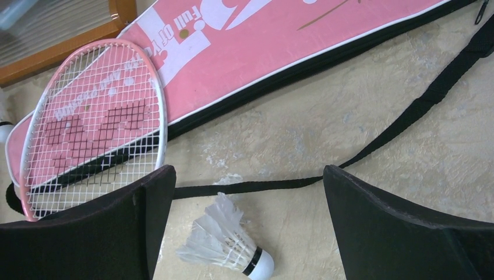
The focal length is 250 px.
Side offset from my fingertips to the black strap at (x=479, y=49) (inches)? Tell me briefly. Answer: Just about 8.0 in right.
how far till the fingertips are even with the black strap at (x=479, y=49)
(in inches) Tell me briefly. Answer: Around 4.8 in forward.
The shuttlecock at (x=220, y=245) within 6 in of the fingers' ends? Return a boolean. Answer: true
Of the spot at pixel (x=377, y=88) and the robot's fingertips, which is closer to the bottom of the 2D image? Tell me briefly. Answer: The robot's fingertips are closer to the bottom edge than the spot at pixel (x=377, y=88).
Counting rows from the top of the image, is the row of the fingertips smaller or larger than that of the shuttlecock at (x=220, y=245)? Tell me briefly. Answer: The row number is smaller for the fingertips.
